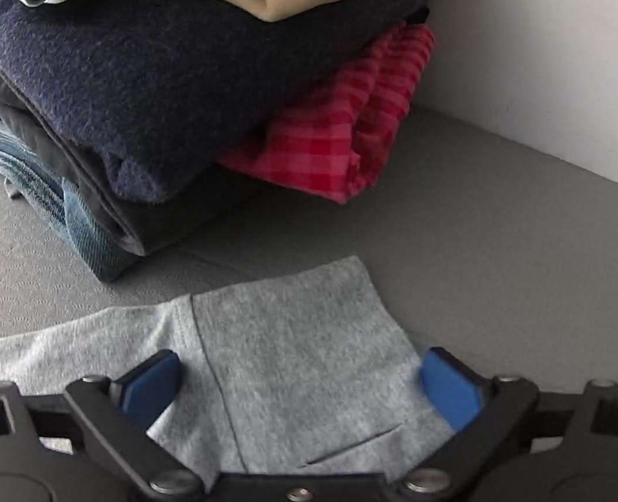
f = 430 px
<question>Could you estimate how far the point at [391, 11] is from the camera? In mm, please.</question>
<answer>171 millimetres</answer>
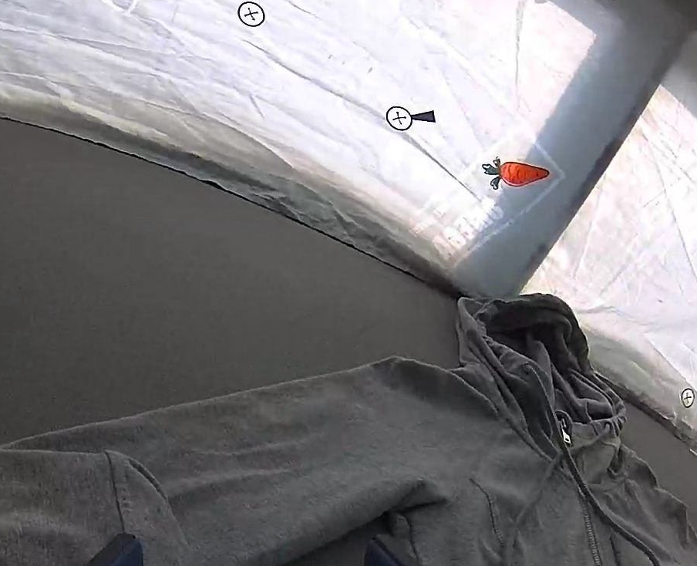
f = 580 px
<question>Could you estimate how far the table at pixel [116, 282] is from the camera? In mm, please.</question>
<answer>394 millimetres</answer>
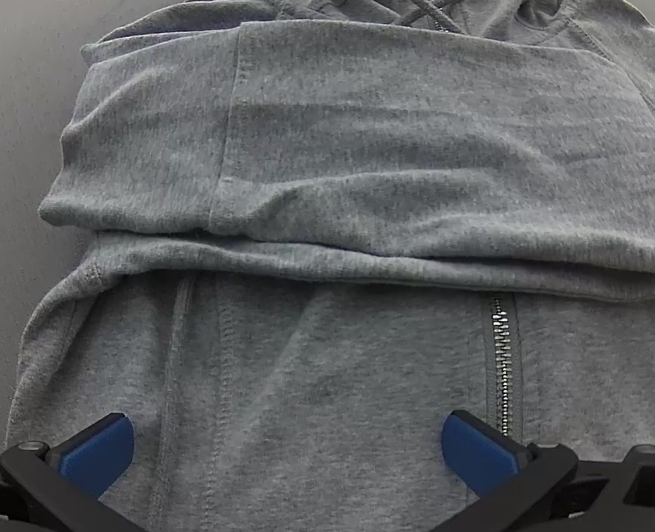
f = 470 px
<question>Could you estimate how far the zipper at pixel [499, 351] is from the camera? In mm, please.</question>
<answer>151 millimetres</answer>
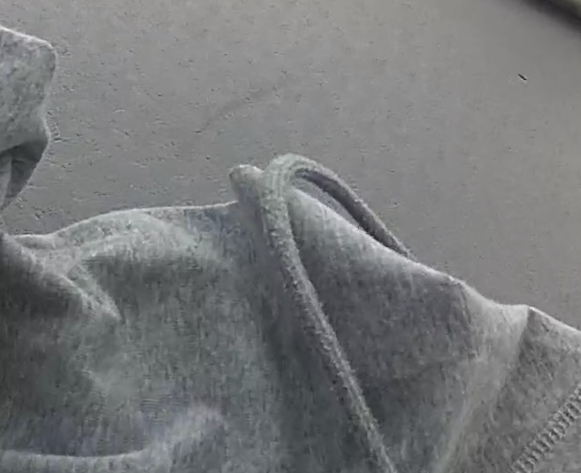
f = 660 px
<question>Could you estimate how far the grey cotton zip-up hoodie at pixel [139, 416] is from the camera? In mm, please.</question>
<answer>132 millimetres</answer>
